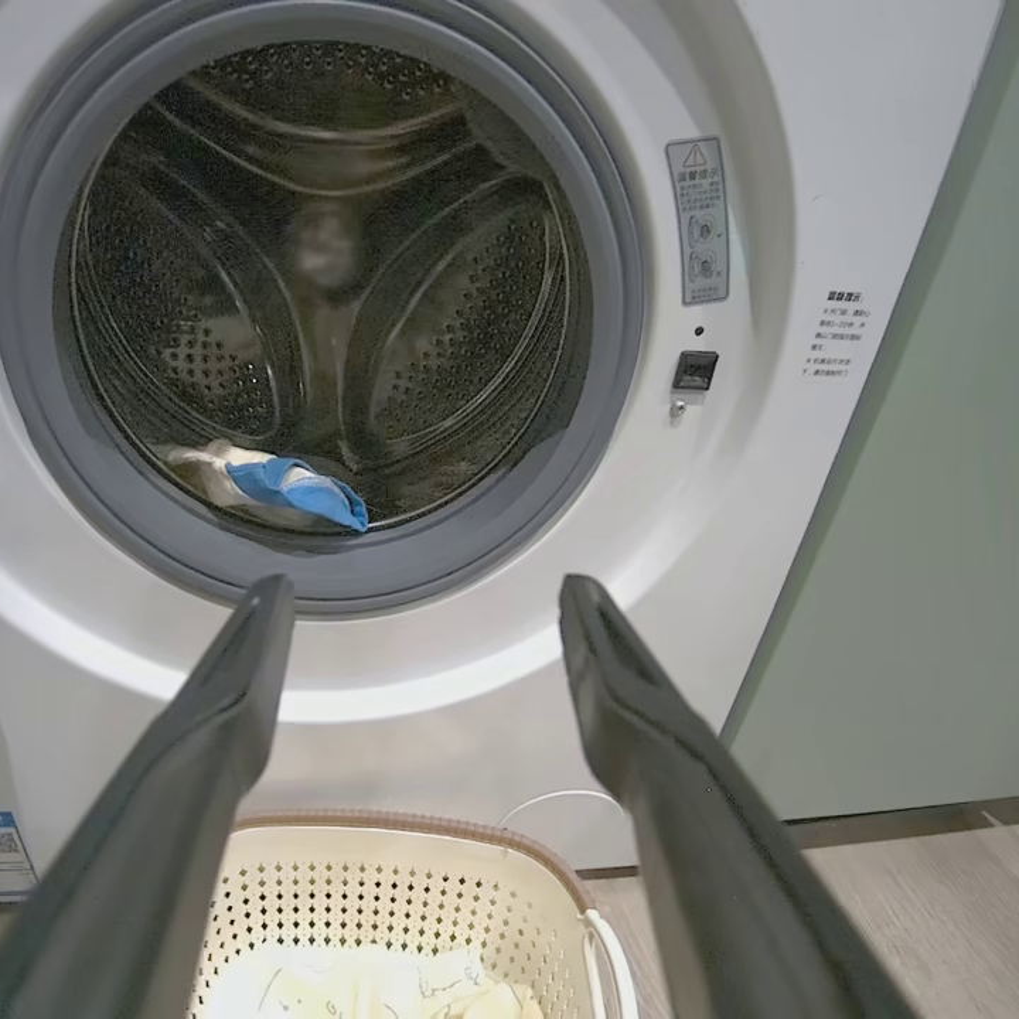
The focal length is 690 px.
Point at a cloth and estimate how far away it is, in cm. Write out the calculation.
Position in the image: (256, 483)
Edges: (165, 460), (367, 512)
Apparent size = sqrt((367 - 165)^2 + (512 - 460)^2) = 209 px
Actual size ≈ 13.5 cm
Distance = focal length * actual size / apparent size = 690 * 13.5 / 209 = 44.6 cm
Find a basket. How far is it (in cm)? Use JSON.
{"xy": [421, 886], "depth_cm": 50.8}
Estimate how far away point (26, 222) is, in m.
0.302
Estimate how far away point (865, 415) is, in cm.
38.6
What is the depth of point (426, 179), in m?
0.363
